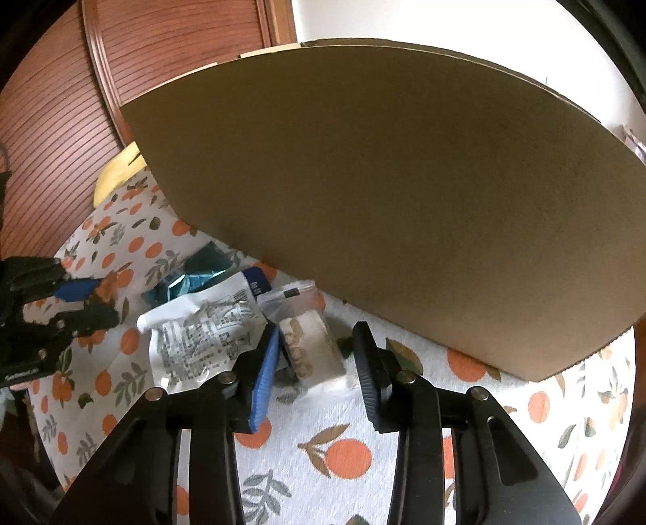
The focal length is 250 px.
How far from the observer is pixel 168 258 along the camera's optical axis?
6.90 inches

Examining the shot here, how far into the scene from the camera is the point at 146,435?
4.2cm

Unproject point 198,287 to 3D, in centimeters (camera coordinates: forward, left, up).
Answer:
(14.3, 7.9, -1.5)

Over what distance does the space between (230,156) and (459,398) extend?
12.4 cm

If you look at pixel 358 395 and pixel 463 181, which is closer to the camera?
pixel 463 181

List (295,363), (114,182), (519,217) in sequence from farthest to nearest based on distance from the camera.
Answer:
(114,182), (295,363), (519,217)

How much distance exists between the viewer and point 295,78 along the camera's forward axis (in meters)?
0.051

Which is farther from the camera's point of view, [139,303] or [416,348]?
[139,303]

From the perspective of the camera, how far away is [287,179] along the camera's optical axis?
0.277 ft

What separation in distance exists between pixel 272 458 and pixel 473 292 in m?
0.114

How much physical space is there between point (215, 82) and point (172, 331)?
0.121 m

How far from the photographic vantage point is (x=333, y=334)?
129mm

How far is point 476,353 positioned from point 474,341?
0.014 metres

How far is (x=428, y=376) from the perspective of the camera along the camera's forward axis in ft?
0.357

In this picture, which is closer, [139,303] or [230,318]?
[230,318]

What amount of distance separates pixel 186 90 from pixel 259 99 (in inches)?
1.53

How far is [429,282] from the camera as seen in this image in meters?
0.086

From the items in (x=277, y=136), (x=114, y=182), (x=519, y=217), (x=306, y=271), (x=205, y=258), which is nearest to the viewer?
(x=519, y=217)

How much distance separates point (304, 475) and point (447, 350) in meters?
0.096

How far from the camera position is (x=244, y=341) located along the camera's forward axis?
4.56 inches

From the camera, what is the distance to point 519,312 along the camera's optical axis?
0.068m

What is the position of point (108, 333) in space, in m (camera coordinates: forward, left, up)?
(0.133, 0.165, -0.054)

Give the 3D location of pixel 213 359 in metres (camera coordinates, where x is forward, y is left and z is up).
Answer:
(0.108, 0.054, -0.048)
